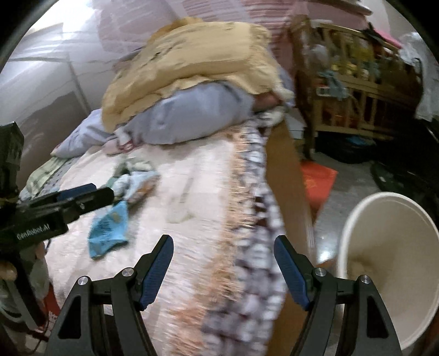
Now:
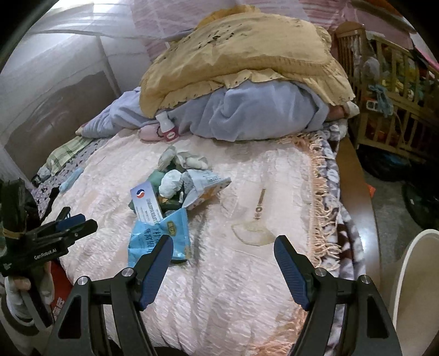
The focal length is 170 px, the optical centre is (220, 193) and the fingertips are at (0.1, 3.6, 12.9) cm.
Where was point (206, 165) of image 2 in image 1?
[149, 167]
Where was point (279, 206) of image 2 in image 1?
[202, 190]
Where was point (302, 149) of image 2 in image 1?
[230, 139]
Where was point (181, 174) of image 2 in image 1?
[128, 176]
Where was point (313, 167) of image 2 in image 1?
[235, 152]
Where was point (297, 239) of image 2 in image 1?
[211, 215]
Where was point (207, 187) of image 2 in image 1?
[141, 181]
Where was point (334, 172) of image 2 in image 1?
[258, 153]
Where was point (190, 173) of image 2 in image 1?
[133, 174]
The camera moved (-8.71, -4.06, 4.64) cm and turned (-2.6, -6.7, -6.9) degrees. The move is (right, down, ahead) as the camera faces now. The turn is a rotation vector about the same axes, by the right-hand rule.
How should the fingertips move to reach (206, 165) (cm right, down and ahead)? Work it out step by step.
Same point in image 1: (149, 167)
Lens distortion: too large to triangulate
Depth by eye ≈ 35.5 cm
Right of the camera ≈ -3.1 cm
Down from the camera ≈ -5.9 cm
From the fingertips = (right, down, depth) - fingertips = (-3.1, -5.9, 35.5) - (0.1, 3.6, 12.9) = (-3.2, -9.5, 22.6) cm
Between the fingers? no
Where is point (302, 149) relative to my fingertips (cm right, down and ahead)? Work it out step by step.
Same point in image 1: (230, 139)
Lens distortion: too large to triangulate
Depth by eye ≈ 30.3 cm
Right of the camera ≈ 16.3 cm
Down from the camera ≈ -8.7 cm
From the fingertips = (right, down, depth) - fingertips = (16.3, -8.7, 30.3) - (0.1, 3.6, 12.9) = (16.2, -12.3, 17.4) cm
Between the fingers? no
